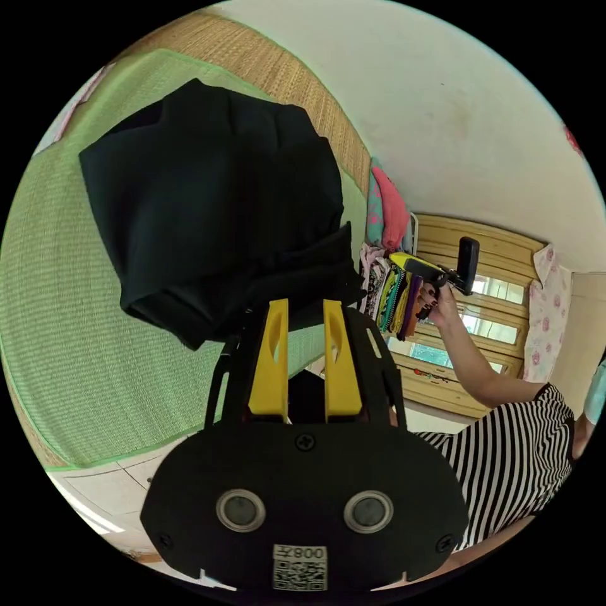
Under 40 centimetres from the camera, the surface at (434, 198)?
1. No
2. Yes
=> 1
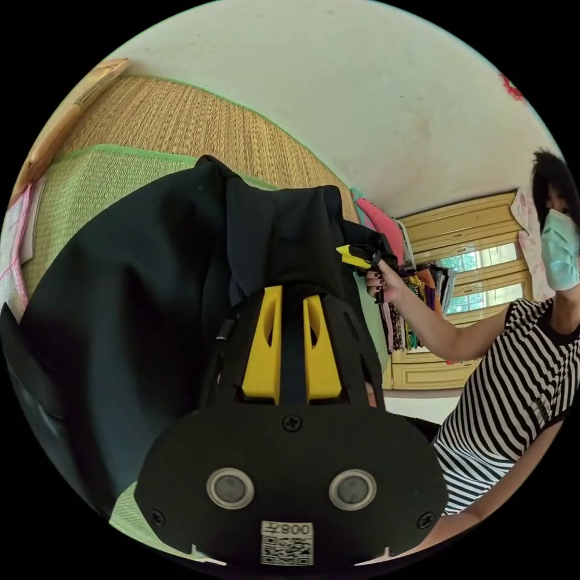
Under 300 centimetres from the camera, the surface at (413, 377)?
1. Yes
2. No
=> 1
